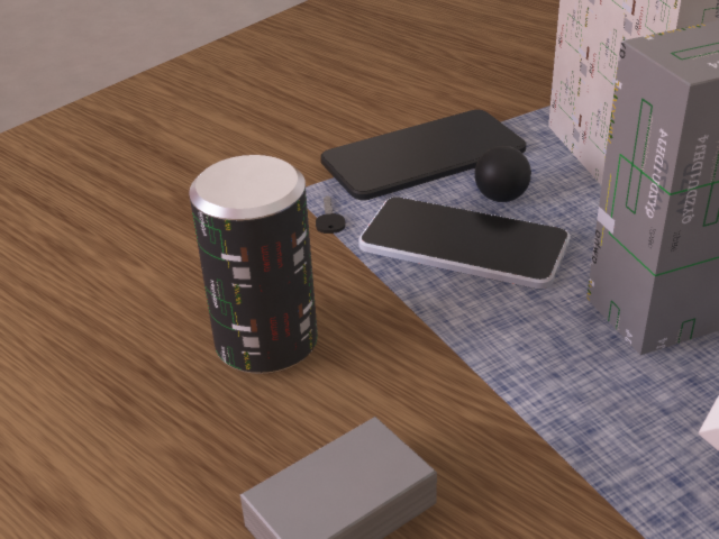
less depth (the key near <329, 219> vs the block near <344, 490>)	The block
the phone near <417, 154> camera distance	79 cm
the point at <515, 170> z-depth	71 cm
